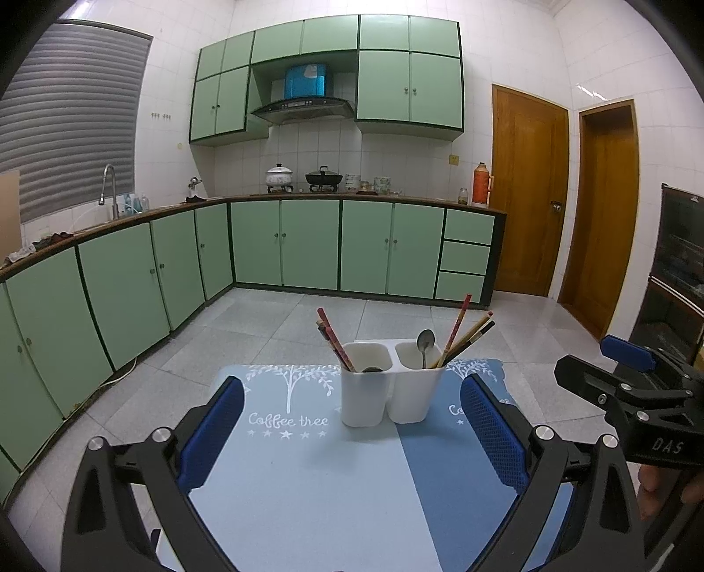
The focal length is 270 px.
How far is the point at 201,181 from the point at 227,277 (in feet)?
3.248

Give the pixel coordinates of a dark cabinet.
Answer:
[678, 273]

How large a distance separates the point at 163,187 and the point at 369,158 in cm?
180.5

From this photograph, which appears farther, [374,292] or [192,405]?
[374,292]

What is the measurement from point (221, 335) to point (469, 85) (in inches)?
112.25

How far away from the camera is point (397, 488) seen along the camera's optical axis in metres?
0.294

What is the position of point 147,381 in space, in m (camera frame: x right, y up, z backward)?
(-1.069, -0.427, -1.060)

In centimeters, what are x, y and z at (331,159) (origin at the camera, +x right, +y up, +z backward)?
(-18.1, 124.8, -218.5)

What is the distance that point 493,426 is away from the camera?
0.271ft

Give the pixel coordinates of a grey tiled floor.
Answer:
(273,317)

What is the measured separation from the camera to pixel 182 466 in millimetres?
59

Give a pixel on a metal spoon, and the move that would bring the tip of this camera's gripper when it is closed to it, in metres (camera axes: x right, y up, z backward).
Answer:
(425,346), offset (0.114, -0.038, -0.275)

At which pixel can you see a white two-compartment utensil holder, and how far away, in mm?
[387,387], 363 mm

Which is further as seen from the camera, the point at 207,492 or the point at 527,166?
the point at 527,166

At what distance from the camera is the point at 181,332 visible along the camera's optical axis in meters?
1.505

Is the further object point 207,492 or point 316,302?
point 316,302

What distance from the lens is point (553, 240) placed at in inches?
83.40

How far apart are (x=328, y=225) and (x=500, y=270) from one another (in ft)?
5.615

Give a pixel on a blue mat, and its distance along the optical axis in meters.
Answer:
(317,484), 0.297 meters

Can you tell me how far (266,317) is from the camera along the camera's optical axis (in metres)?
1.774

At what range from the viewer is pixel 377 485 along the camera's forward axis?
0.298 m

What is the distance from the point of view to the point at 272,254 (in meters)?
2.066
